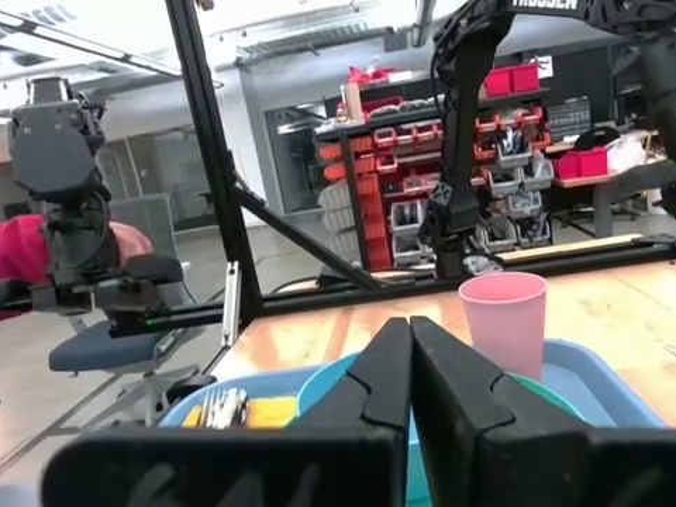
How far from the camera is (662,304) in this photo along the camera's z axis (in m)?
0.558

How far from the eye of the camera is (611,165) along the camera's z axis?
2.207 meters

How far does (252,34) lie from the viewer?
15.426ft

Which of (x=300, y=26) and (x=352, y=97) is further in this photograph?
(x=300, y=26)

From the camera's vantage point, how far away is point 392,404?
6.4cm

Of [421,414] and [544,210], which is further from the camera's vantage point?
[544,210]

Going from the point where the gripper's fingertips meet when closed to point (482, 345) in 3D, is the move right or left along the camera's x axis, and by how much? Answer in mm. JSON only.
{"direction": "right", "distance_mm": 121}

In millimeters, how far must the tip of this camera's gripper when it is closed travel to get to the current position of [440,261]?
677

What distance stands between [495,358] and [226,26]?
4.876 metres

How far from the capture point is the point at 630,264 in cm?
71.5

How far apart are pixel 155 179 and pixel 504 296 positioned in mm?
4972

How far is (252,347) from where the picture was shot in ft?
2.276

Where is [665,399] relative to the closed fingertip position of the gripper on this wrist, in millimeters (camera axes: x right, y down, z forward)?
(274, 110, 276)

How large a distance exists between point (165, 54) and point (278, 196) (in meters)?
1.794

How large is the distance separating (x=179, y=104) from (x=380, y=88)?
241.4 cm

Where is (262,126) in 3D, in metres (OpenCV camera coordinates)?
(-0.814, -1.389, 5.013)

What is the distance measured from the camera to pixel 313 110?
4.979 metres

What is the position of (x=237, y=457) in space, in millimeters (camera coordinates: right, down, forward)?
(-8, 16, 35)

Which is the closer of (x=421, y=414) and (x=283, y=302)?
(x=421, y=414)

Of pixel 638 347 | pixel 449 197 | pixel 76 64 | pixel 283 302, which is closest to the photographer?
pixel 638 347

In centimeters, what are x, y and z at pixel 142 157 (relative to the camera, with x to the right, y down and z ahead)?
(-203.1, -100.8, 485.4)

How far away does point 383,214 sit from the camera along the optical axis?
262.0cm

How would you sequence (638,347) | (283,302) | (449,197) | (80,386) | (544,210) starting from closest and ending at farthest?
(638,347), (449,197), (283,302), (544,210), (80,386)

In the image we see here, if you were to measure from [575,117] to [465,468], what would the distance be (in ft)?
15.474

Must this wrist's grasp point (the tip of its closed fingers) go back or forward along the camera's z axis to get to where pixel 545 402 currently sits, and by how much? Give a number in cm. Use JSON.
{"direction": "back", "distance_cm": 4.5}

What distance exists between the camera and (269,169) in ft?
16.590

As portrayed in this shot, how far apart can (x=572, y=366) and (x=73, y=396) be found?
2883mm
